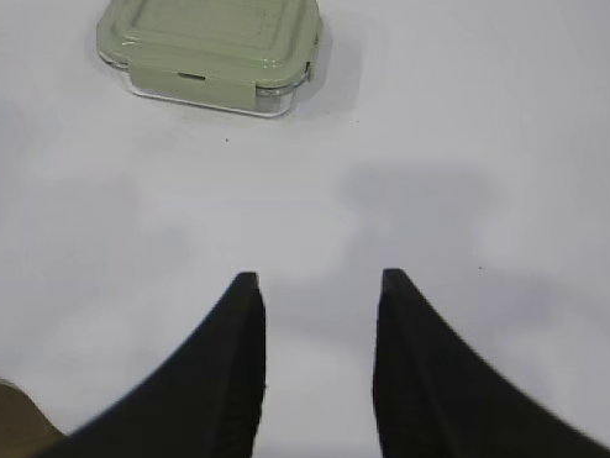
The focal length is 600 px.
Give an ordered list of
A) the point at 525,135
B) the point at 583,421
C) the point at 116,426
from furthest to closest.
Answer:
the point at 525,135 → the point at 583,421 → the point at 116,426

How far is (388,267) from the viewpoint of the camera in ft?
1.261

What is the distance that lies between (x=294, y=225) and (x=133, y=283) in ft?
0.345

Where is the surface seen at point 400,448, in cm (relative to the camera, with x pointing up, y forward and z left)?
(-3.5, 9.8, -1.5)

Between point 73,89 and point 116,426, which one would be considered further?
point 73,89

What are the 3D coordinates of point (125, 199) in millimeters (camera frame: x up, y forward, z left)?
(20, 404, 118)

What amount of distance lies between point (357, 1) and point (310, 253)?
253 mm

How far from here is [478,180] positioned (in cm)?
42.2

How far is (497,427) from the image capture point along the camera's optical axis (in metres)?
0.071

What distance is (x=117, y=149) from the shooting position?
42.4 cm

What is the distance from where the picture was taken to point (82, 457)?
0.066 meters

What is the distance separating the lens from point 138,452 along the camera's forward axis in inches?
2.63

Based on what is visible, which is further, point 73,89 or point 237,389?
point 73,89

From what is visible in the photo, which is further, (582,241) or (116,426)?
(582,241)

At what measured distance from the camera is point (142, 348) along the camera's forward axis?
353 mm

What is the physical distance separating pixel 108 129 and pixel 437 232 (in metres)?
0.242

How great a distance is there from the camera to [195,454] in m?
0.066

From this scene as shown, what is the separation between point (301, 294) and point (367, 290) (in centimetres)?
4.0

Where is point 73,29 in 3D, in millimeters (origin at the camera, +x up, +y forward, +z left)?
(161, 484, 185)

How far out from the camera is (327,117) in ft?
1.467

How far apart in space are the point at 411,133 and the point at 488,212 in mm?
82

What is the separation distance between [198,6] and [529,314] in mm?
304

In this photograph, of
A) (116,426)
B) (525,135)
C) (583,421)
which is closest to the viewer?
(116,426)
